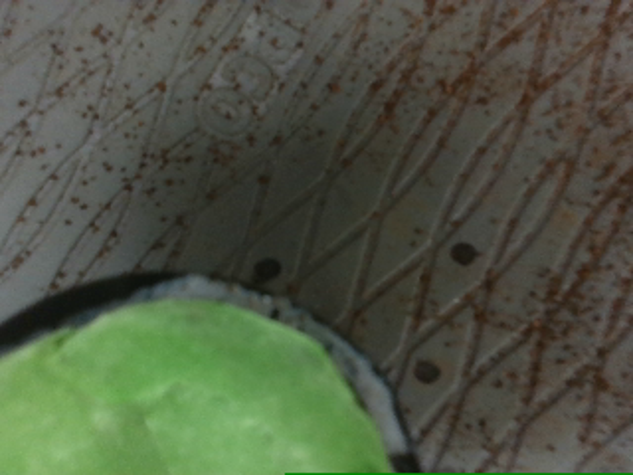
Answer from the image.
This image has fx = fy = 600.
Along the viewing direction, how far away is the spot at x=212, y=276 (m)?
0.095
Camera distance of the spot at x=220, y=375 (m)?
0.058
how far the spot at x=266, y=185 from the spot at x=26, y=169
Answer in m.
0.038
